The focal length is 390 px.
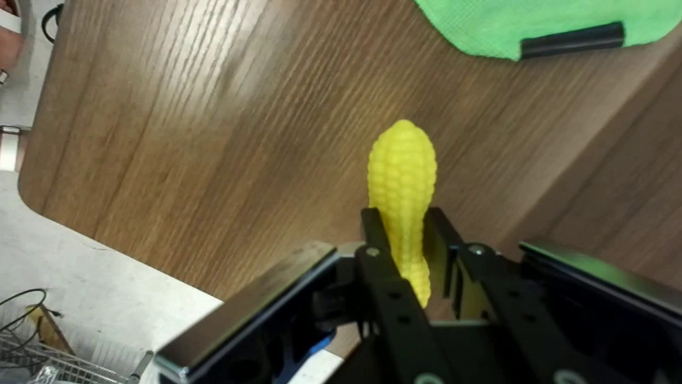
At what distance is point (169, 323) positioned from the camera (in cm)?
114.6

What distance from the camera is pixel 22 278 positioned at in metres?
1.09

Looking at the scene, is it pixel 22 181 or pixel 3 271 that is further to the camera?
pixel 3 271

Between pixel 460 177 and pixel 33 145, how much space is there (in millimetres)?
258

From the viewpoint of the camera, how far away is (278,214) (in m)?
0.25

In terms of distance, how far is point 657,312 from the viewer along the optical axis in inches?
3.85

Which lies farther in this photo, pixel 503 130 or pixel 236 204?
pixel 236 204

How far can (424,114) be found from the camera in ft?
0.72

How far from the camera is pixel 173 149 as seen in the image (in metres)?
0.23

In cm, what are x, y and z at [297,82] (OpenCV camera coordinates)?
(-2.5, -6.1, 21.7)

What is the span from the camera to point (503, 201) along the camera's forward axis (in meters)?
0.24

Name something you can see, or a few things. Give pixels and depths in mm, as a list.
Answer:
- cob [402,165]: 161 mm
- table [213,159]: 236 mm

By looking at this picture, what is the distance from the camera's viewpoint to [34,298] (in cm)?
112.4

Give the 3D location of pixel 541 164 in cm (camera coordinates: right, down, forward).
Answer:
(11.7, -1.7, 22.9)

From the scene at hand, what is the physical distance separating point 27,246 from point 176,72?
114.9cm

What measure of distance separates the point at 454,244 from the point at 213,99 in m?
0.16

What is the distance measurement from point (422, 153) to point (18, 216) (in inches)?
48.69

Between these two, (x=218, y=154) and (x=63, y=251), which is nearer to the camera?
(x=218, y=154)
